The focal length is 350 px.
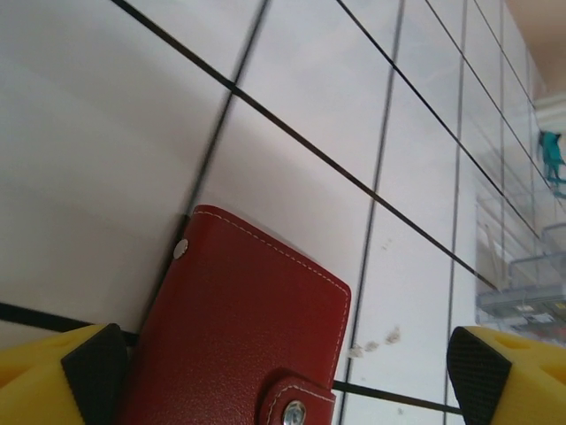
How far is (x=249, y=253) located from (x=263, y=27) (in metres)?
0.106

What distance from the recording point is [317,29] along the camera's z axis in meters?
0.184

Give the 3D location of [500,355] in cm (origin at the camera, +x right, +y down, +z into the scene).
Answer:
(4.6, 3.0, 7.3)

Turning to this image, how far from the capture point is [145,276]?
0.108 m

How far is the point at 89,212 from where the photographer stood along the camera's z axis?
100 millimetres

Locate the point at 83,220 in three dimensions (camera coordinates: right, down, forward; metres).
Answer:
(-0.056, 0.002, 0.099)

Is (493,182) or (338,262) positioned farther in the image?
(493,182)

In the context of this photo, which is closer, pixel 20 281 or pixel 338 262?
pixel 20 281

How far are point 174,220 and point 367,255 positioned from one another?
0.352 ft

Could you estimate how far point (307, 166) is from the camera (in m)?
0.164

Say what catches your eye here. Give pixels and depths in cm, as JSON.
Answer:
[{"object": "counter", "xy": [106, 160], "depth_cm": 10.5}, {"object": "card holder", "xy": [239, 328], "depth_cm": 11.0}]

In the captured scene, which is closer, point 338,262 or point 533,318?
point 338,262

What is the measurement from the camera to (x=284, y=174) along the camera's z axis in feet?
0.503

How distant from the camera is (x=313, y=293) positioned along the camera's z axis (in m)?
0.133

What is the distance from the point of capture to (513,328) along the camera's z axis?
298 millimetres

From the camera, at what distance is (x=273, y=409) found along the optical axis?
11.1 centimetres

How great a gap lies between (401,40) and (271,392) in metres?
0.242

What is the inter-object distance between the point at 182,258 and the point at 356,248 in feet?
0.331
